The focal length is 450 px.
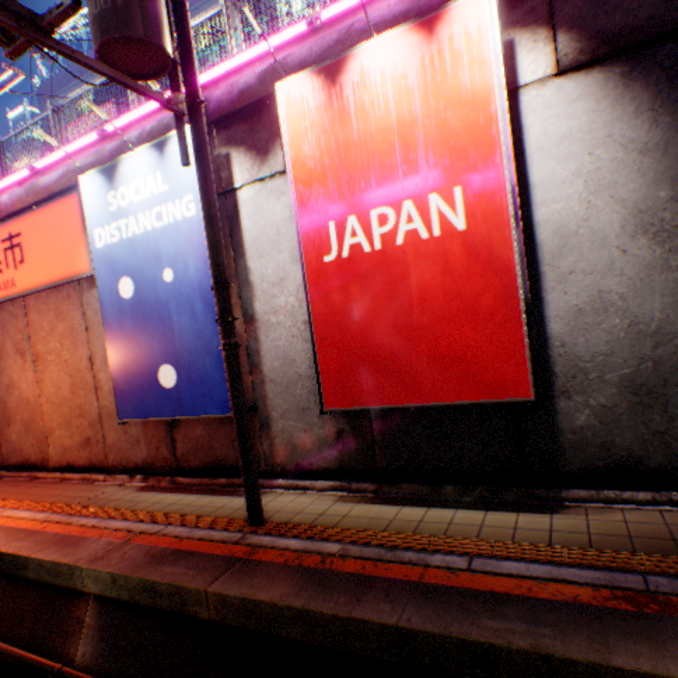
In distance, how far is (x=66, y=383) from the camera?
9.50 meters

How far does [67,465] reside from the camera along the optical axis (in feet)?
31.8

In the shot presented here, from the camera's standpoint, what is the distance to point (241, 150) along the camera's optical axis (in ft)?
23.3

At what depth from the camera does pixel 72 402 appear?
9473 mm

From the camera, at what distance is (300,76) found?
5.87 meters

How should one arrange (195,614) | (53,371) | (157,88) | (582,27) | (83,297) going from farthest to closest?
(53,371) → (83,297) → (157,88) → (582,27) → (195,614)

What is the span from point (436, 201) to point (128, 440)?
24.1ft

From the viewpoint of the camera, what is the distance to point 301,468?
704cm

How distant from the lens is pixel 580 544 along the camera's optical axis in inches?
170

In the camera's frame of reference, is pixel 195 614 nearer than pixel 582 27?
Yes

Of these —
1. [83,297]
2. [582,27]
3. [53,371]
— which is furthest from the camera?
[53,371]

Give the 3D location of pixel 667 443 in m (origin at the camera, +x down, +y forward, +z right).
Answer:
(1.15, 4.98, 3.58)

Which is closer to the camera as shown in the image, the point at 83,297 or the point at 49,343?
the point at 83,297

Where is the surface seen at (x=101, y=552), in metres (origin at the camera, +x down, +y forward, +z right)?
(2.74, 5.50, -3.04)

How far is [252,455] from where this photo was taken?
18.8 ft

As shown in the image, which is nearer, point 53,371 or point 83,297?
point 83,297

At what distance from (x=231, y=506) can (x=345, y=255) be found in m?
4.03

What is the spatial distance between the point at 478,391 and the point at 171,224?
516 cm

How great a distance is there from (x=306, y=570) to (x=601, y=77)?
6087 mm

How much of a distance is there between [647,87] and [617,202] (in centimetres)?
115

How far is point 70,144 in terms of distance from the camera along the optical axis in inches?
369

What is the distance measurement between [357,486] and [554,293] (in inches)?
145

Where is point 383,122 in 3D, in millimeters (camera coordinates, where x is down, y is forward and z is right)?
(-2543, 5445, 508)
